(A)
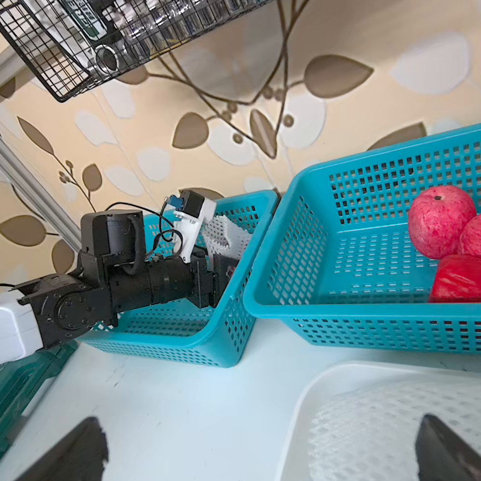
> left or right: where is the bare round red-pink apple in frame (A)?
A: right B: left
A
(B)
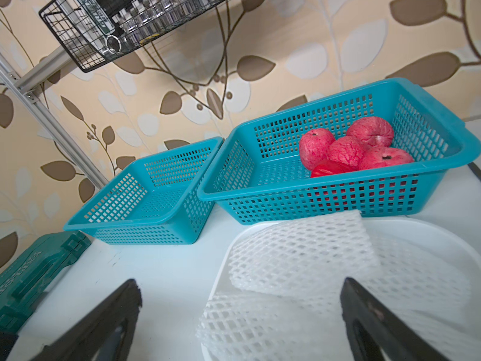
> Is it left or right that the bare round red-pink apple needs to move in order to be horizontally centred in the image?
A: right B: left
B
